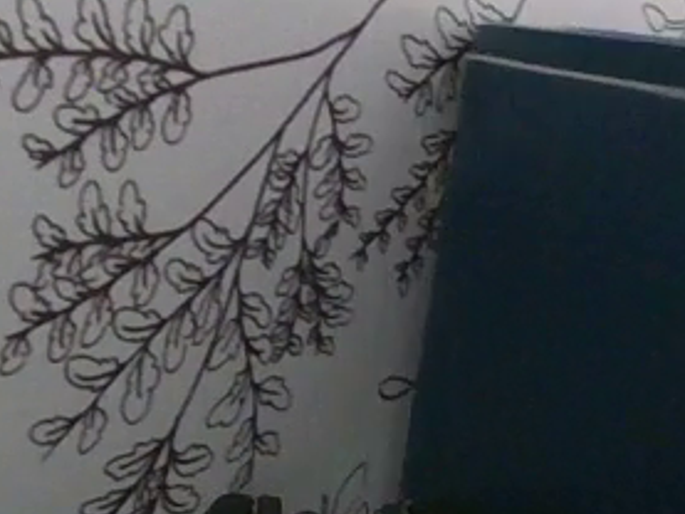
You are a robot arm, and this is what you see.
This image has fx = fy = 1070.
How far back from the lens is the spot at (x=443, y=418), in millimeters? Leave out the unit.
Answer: 103
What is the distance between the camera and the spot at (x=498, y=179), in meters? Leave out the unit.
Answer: 0.093
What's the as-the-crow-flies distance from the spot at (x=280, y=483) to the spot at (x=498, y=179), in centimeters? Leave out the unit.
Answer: 3.5
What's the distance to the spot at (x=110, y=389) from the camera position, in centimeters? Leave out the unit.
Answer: 8.3
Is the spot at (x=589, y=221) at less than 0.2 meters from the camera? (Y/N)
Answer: Y
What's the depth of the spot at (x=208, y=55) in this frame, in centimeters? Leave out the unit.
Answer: 8.1
